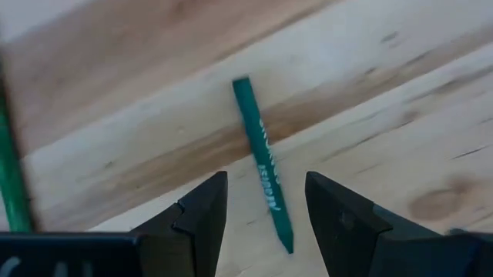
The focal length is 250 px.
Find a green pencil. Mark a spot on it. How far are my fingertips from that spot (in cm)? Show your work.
Where the fingertips would meet: pixel (271, 184), depth ≈ 11.0 cm
Green pencil: pixel (242, 85), depth ≈ 10.9 cm
Ahead = object depth - fingertip depth = 10.9 - 11.0 = -0.1 cm
Right of the fingertips ≈ -1.3 cm
Down from the fingertips ≈ -4.3 cm
Total distance = √(ahead² + right² + down²) = √((-0.1)² + (-1.3)² + (-4.3)²) = 4.5 cm
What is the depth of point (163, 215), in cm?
6.6
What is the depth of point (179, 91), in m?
0.110
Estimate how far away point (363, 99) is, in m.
0.114
